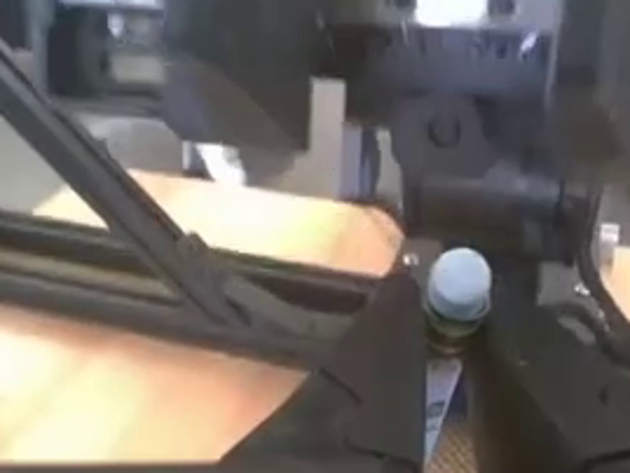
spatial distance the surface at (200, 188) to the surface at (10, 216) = 0.14 meters
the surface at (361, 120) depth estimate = 0.17 meters
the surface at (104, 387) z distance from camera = 0.41 meters
